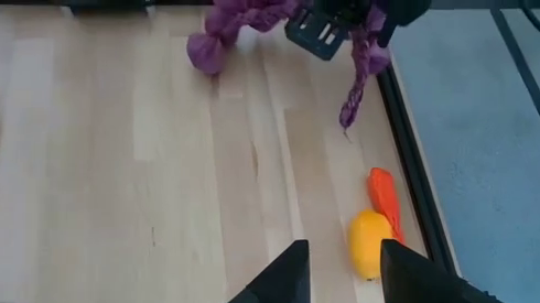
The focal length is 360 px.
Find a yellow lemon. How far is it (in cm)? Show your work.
Pixel: (370, 227)
Edges: (358, 272), (376, 213)
Size in the image = √((376 - 358)² + (272 - 213)²) = 62 px
Real size ≈ 6.9 cm
Distance = focal length · real size / size in the image = 360 · 6.9 / 62 = 40.1 cm
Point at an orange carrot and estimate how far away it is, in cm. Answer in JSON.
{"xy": [380, 181], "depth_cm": 43.1}
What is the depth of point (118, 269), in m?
0.378
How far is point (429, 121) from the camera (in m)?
1.541
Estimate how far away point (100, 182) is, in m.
0.408
